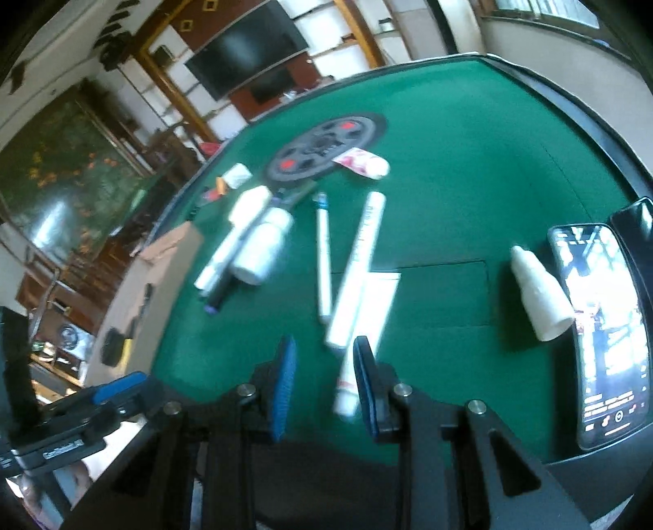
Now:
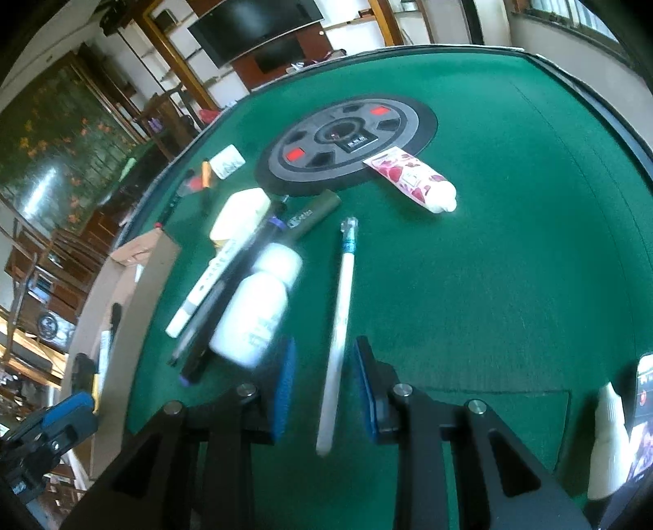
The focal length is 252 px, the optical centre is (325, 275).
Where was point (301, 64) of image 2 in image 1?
[293, 93]
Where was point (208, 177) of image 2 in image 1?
[223, 188]
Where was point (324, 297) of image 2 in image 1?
[307, 237]
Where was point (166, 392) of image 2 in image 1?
[192, 330]
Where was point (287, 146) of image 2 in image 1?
[282, 159]
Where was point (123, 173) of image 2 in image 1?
[133, 205]
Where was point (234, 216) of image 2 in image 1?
[246, 204]
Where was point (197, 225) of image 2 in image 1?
[216, 221]
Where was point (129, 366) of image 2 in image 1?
[161, 320]
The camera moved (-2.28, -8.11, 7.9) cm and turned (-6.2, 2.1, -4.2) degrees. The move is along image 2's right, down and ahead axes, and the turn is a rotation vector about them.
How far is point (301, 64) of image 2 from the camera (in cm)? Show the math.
In image 1: (293, 93)
Lens distortion: too large to triangulate
Depth by eye ≈ 179.8 cm
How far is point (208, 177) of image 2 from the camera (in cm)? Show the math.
In image 1: (223, 188)
Lens distortion: too large to triangulate
Depth by eye ≈ 32.2 cm
